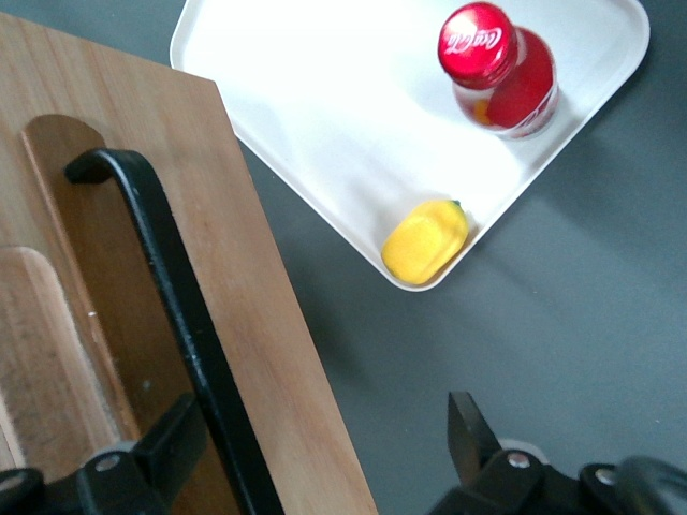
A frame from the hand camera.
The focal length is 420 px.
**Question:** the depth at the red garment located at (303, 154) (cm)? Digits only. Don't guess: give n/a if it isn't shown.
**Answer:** n/a

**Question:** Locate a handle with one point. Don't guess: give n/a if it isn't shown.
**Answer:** (161, 279)

